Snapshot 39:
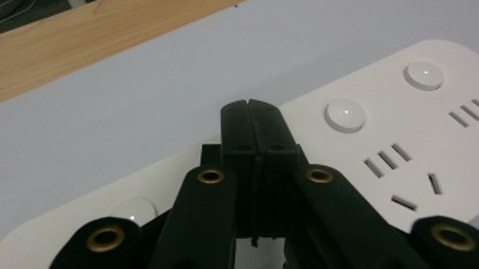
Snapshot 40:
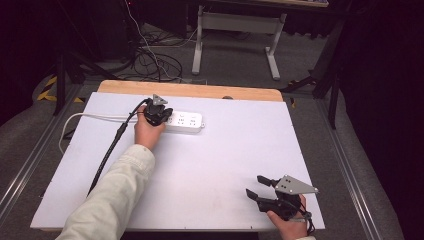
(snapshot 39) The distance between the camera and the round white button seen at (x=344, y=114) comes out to 0.12 m.
